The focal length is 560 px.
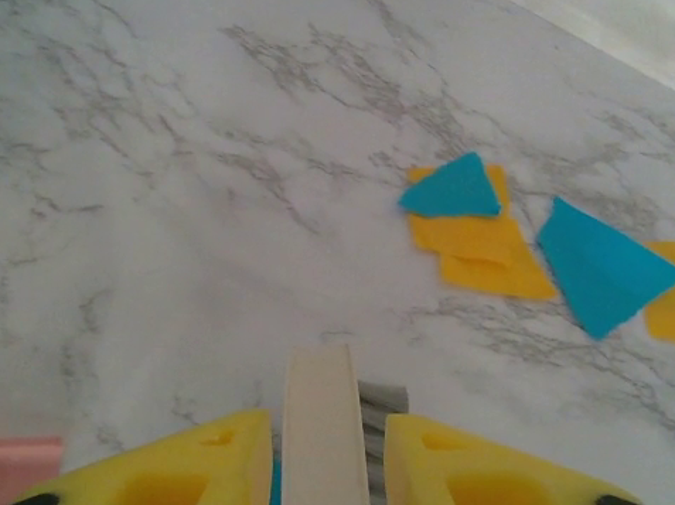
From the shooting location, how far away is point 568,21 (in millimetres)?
403

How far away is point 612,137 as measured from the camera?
1.200 ft

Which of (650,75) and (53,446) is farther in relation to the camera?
(650,75)

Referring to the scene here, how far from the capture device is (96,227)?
24.6cm

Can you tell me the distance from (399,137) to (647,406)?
0.614 ft

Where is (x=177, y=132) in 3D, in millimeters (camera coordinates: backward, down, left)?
(-279, -61, 81)

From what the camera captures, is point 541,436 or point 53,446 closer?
point 53,446

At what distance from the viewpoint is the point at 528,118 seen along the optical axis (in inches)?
13.92

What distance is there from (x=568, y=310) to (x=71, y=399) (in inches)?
9.34

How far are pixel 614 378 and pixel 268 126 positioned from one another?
0.718 feet

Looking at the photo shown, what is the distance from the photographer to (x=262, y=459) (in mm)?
84

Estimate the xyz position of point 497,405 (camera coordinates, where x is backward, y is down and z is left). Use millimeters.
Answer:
(-259, 70, -73)

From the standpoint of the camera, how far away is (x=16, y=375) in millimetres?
211

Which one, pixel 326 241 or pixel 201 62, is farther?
pixel 201 62

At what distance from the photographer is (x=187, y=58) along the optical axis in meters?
0.302

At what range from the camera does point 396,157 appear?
309 millimetres

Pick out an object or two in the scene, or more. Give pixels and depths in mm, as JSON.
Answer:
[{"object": "cream handle", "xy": [326, 423], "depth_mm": 98}]

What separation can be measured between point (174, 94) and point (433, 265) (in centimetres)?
16.2
